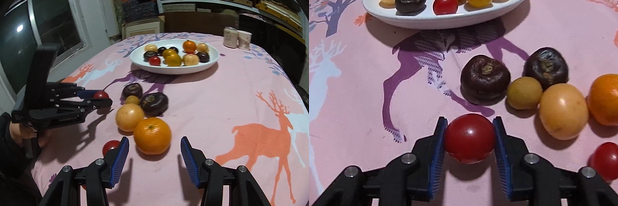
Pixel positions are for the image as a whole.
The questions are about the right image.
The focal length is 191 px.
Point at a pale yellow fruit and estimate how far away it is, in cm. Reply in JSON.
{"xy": [563, 111], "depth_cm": 11.9}
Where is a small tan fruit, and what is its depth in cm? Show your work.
Position in the image: (524, 92)
Opposite edges: (525, 76), (525, 109)
Span in the image = 109 - 76 = 33 px
Real span: about 2.6 cm
Depth = focal length * real span / span in the image = 191 * 2.6 / 33 = 15.0 cm
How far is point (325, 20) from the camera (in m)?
0.275
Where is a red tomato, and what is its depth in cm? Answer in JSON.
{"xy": [469, 138], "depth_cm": 10.0}
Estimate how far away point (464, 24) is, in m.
0.201
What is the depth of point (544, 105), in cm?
12.9
